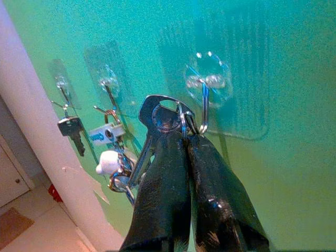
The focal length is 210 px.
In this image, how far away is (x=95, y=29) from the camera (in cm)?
14.6

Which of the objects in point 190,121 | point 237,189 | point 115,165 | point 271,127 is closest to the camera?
point 237,189

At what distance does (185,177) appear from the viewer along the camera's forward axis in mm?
70

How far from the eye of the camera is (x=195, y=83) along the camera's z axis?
0.352 ft

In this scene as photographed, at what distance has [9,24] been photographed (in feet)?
0.924

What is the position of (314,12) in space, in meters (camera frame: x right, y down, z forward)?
(0.045, -0.034, 0.063)

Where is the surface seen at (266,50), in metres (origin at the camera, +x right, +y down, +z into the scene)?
(0.037, -0.028, 0.077)

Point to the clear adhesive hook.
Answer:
(205, 87)

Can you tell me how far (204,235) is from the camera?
6.3 cm

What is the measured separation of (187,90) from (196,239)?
71 mm

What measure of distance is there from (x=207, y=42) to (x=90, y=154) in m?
0.246

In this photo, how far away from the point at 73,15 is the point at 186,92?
0.366ft

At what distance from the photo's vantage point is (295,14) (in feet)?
0.219

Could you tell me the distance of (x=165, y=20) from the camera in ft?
0.336

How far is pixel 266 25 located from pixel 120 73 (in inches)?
4.02

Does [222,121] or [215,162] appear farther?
[222,121]

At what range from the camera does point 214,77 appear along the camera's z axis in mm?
98

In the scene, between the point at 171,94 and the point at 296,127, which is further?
the point at 171,94
